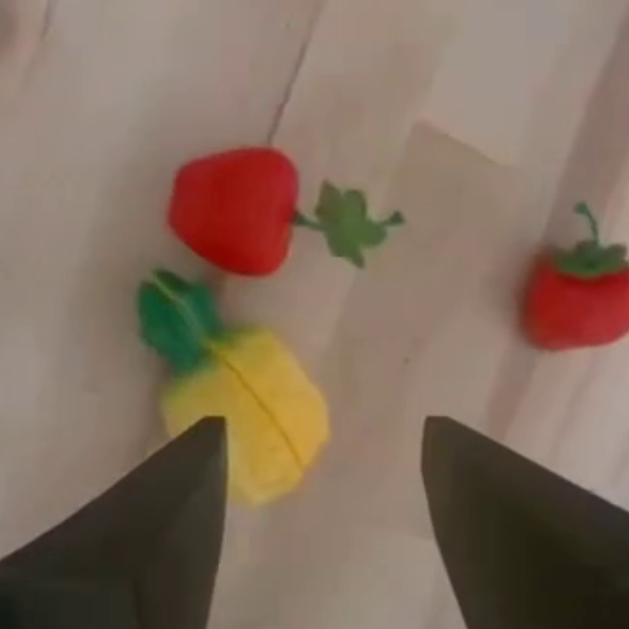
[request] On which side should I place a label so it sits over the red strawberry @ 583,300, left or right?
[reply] right
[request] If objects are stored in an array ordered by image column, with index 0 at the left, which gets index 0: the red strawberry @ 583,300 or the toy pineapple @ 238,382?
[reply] the toy pineapple
